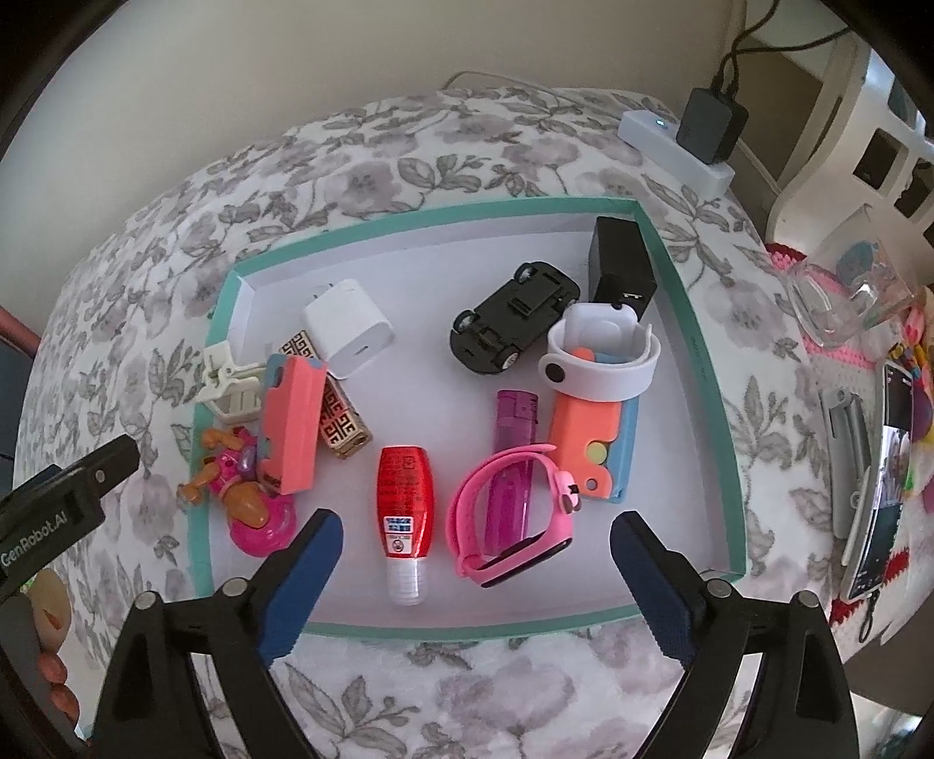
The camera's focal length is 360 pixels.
width (the red bottle at (403, 508)) (m): 0.026
the pink watch at (514, 520) depth (from camera) (m): 0.159
est. distance the black toy car at (514, 317) to the white charger at (348, 326) (m): 0.087
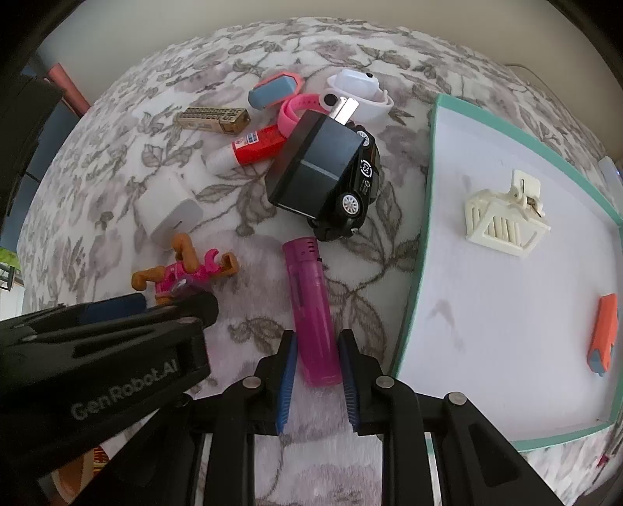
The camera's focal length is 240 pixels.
width (the purple lighter at (311, 304)) (m): 0.019
the white hair clip at (506, 217) depth (from camera) (m): 0.100
est. distance the dog at (182, 272) to the purple lighter at (311, 304) (m): 0.073
